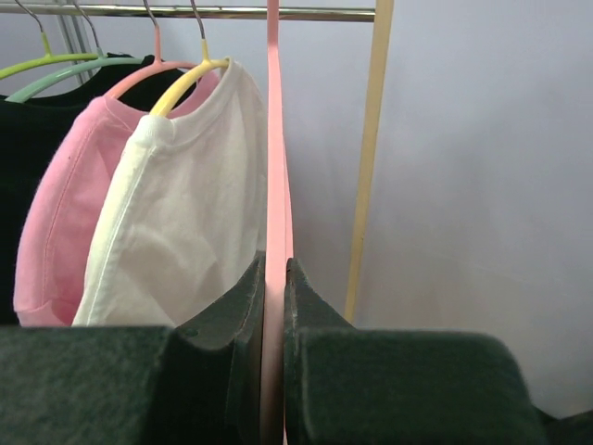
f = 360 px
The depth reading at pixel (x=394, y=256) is 589 mm.
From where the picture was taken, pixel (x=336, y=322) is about 84 mm away.
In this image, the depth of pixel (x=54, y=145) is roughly 308 mm.
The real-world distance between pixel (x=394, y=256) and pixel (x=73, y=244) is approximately 470 mm.
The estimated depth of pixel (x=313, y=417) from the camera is 29 mm.
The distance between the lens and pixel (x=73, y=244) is 239 mm.
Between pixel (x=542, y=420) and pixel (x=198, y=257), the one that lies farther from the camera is pixel (x=542, y=420).
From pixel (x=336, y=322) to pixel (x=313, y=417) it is 56 mm.
